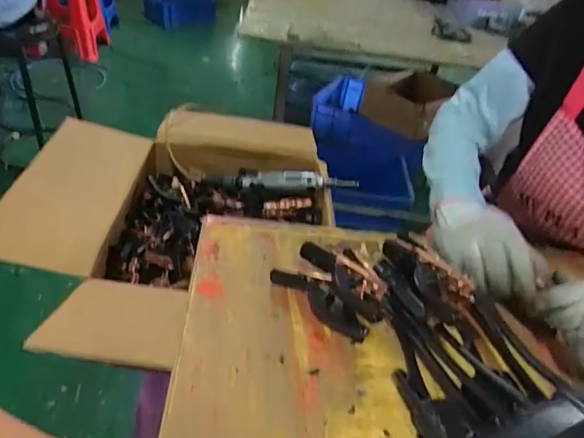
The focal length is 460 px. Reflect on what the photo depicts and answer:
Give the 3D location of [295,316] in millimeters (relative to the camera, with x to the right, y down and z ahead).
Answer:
(4, 103, 479)

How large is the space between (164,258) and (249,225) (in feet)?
0.777

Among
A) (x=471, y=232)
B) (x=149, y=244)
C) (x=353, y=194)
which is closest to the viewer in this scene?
(x=471, y=232)

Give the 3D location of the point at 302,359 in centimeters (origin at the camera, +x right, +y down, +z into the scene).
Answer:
(1.0, 13.6, 44.0)

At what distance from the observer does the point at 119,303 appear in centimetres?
63.8

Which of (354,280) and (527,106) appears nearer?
(354,280)

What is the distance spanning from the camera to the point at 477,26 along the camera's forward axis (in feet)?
5.307

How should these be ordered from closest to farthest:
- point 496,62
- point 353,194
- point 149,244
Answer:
1. point 496,62
2. point 149,244
3. point 353,194

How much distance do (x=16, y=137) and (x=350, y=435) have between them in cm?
212.7

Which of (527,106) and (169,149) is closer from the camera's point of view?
(527,106)

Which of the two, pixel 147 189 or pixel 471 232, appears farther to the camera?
pixel 147 189

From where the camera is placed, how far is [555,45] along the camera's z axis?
612 mm

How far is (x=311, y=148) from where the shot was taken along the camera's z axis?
3.199 feet

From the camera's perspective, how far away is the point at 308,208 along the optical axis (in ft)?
3.025

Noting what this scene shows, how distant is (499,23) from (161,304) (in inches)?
58.71

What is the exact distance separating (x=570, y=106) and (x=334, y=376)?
455mm

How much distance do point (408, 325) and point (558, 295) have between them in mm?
146

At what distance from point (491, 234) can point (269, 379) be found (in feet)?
0.991

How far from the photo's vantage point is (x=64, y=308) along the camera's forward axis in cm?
63.8

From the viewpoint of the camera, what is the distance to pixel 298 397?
0.408 meters

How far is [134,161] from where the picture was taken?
3.070ft

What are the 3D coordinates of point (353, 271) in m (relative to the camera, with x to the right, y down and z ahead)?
(0.066, 0.058, 0.500)

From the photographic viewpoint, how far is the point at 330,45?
141.9 centimetres
